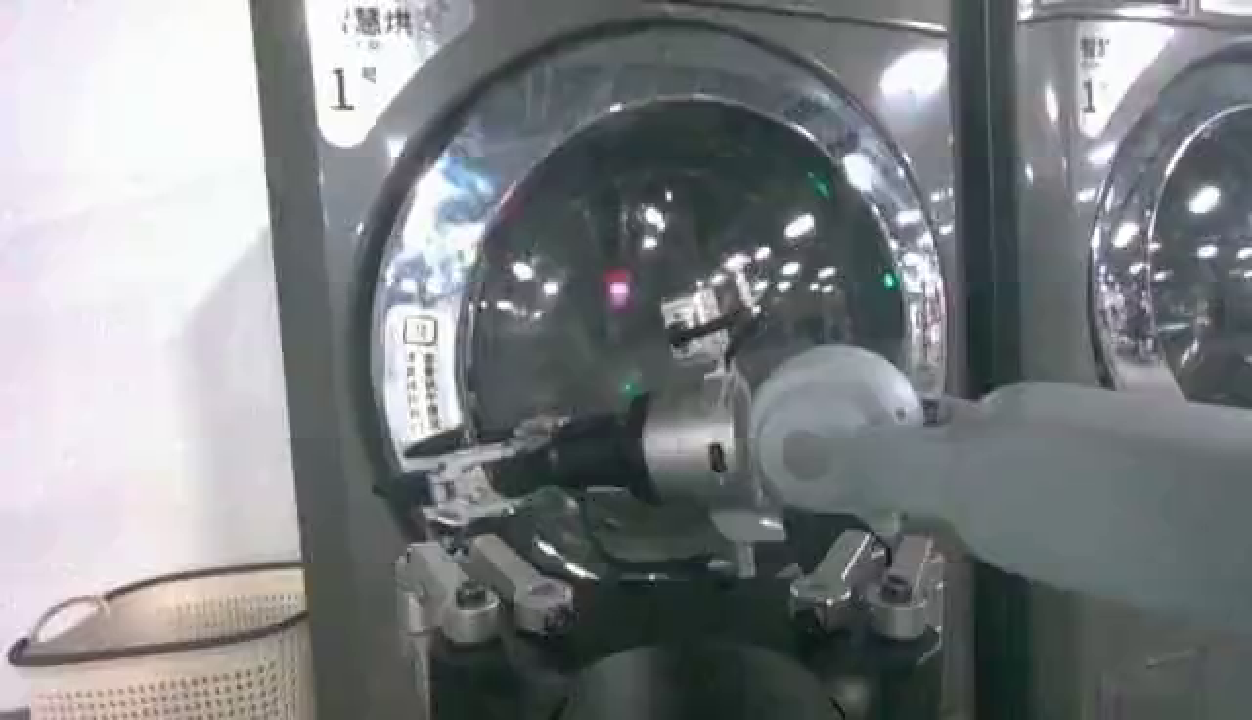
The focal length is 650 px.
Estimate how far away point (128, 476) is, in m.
1.154
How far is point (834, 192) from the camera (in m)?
0.621
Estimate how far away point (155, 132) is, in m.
1.142
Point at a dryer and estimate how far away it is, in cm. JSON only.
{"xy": [611, 171], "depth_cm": 57.0}
